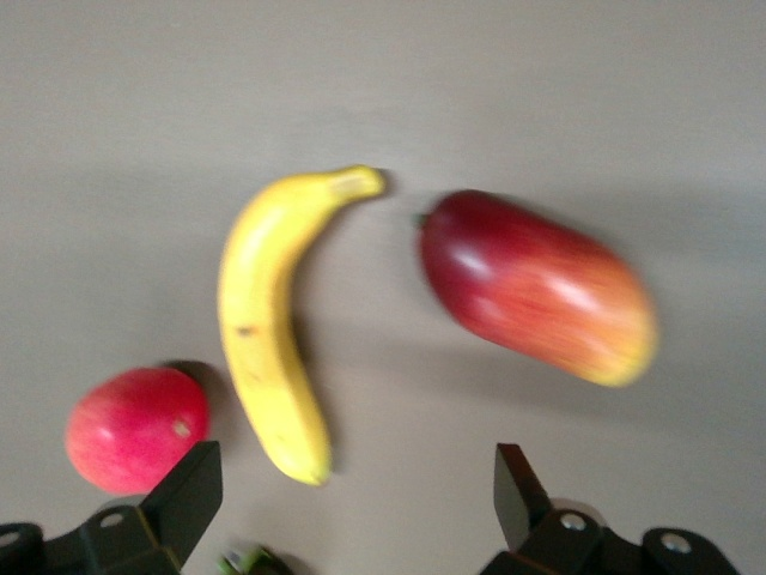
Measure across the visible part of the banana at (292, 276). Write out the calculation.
True span ≈ 15.7 cm
Edges: (261, 443), (312, 174)
Span in pixels = √((312 - 261)² + (443 - 174)²) = 274 px
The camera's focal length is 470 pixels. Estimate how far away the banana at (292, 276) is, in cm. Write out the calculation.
Distance = focal length × true span / span in pixels = 470 × 15.7 / 274 = 26.9 cm
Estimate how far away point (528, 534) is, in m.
0.111
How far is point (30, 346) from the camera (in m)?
0.349
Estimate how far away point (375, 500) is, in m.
0.300
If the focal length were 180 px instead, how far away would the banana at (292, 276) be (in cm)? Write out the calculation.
Distance = focal length × true span / span in pixels = 180 × 15.7 / 274 = 10.3 cm
